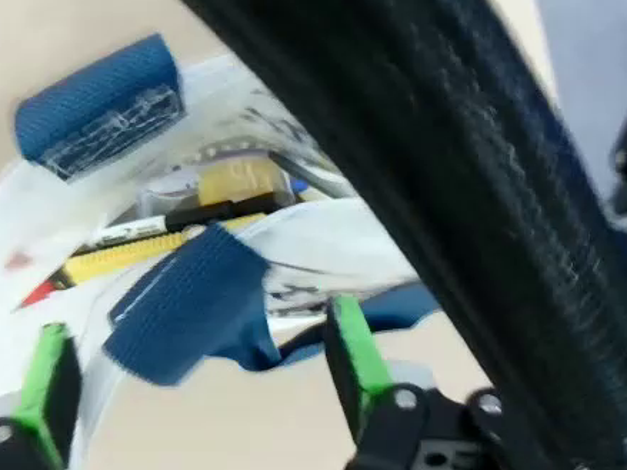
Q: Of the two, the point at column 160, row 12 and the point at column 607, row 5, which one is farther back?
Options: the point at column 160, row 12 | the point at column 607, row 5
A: the point at column 607, row 5
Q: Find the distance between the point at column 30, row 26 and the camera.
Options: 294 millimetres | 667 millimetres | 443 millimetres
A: 294 millimetres
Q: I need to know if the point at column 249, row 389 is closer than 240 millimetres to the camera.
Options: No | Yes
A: No
